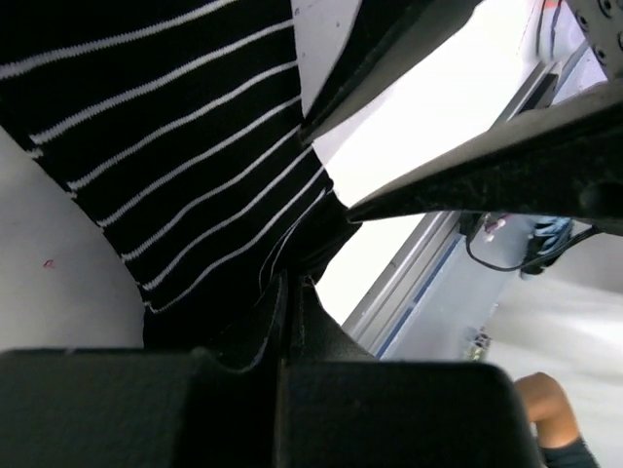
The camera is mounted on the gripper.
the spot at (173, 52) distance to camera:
9 centimeters.
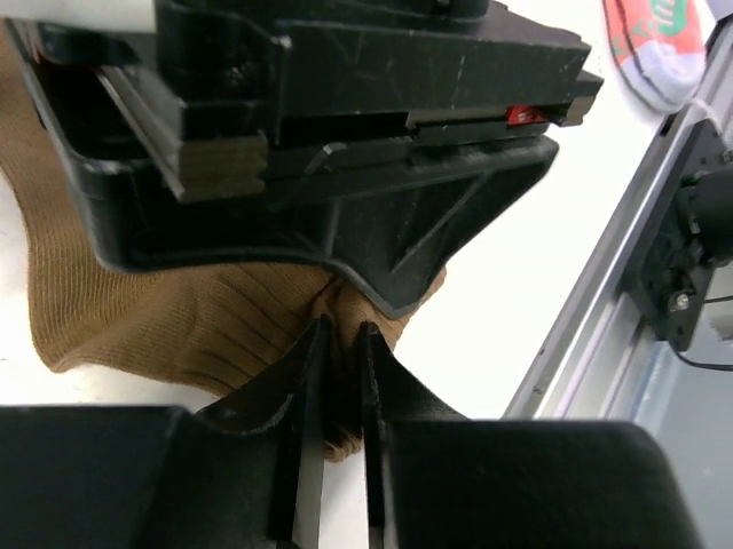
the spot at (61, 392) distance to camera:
13 centimeters.
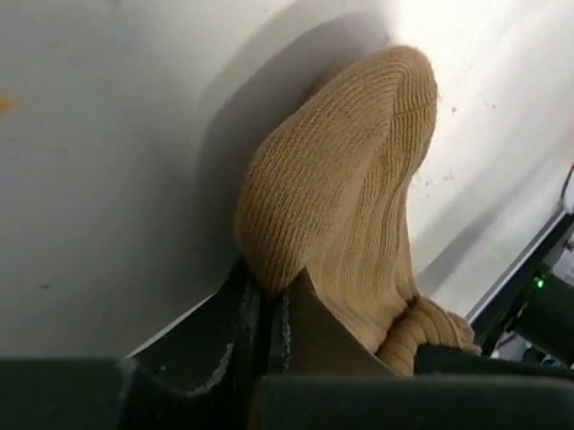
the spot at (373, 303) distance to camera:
21 centimeters.
